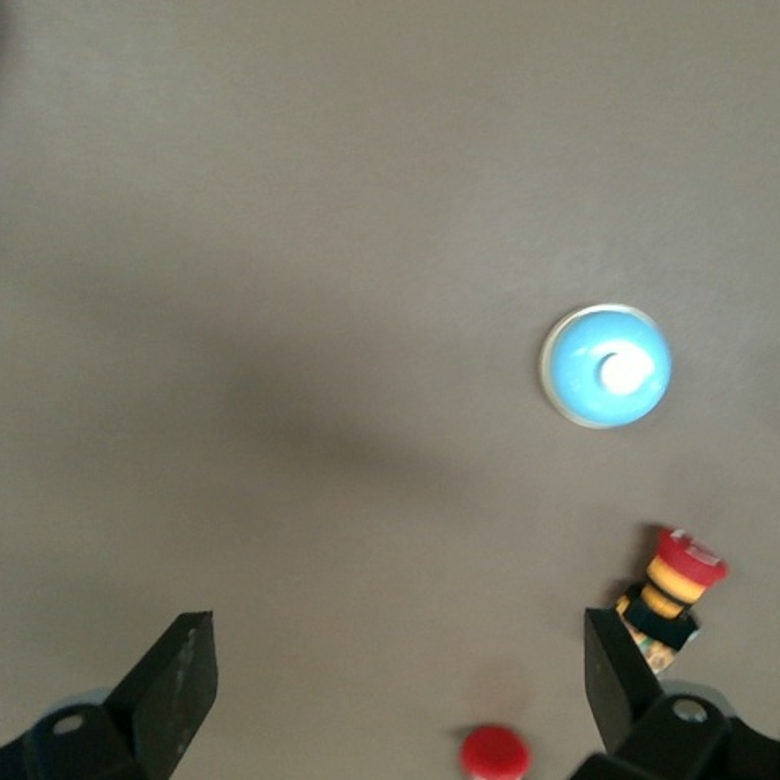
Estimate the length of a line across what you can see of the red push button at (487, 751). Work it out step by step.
Real size ≈ 3.8 cm
Opposite edges: (460, 751), (530, 751)
Apparent size = 530 − 460 = 70 px
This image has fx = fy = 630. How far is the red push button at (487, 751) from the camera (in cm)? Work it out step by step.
Distance = focal length × real size ÷ apparent size = 630 × 3.8 ÷ 70 = 34.2 cm
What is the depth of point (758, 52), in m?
0.31
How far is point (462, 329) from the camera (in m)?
0.33
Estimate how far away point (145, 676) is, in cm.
11.9
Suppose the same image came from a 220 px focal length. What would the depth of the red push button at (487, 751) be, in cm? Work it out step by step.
Distance = focal length × real size ÷ apparent size = 220 × 3.8 ÷ 70 = 11.9 cm
